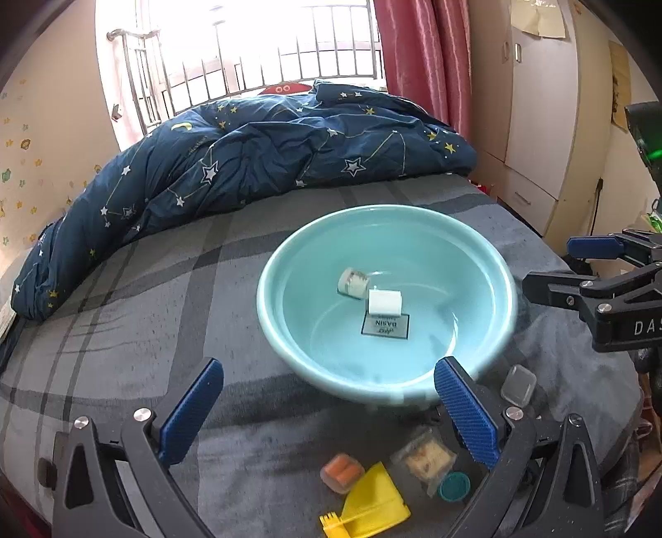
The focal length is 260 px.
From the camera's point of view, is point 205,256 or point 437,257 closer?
point 437,257

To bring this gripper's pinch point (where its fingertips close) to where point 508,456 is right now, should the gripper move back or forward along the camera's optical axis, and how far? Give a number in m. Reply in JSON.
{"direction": "back", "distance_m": 0.087}

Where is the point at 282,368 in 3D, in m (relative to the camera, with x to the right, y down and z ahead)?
(-0.051, 0.095, 0.285)

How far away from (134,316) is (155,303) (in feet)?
0.18

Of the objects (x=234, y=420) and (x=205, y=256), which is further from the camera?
(x=205, y=256)

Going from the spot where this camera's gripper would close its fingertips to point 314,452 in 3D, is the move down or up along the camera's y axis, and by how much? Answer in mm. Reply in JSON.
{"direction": "down", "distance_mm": 128}

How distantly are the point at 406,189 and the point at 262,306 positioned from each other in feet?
1.57

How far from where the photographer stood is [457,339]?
0.27 m

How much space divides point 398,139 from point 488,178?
2.975 feet

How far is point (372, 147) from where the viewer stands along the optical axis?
51.7cm

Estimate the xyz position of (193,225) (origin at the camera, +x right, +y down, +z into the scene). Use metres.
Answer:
(-0.338, -0.156, 0.572)

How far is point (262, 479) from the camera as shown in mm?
193

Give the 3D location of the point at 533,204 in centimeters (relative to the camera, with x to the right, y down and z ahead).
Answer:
(92.2, -36.6, 81.1)

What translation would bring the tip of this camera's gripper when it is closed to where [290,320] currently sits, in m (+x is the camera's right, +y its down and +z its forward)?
(-0.038, 0.002, 0.138)

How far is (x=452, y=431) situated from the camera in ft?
0.67

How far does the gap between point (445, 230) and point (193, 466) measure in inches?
16.56

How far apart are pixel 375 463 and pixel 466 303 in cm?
21.5

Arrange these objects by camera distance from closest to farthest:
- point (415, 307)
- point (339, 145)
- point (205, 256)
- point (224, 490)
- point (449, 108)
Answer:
point (224, 490)
point (415, 307)
point (205, 256)
point (339, 145)
point (449, 108)

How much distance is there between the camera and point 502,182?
0.97 m

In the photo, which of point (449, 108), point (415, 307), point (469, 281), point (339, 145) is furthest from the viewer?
point (449, 108)

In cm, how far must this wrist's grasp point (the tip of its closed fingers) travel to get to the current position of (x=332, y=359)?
16.5

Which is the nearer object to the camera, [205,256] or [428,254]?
[428,254]

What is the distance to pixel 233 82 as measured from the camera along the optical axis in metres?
1.23

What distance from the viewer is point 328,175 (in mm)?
554

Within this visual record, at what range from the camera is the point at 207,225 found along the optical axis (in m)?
0.56

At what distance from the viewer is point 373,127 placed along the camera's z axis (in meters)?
0.52

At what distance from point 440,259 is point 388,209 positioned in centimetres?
10.0
